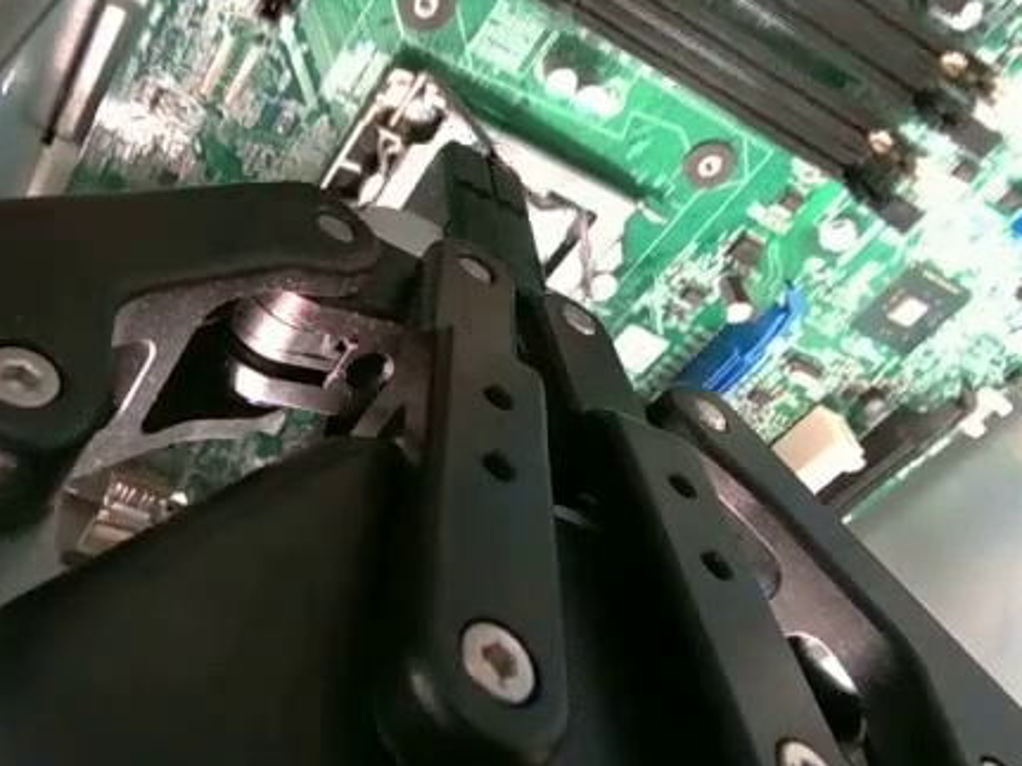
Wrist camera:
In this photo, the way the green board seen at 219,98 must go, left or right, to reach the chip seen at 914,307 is right.
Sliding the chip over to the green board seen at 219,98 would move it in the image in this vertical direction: up.
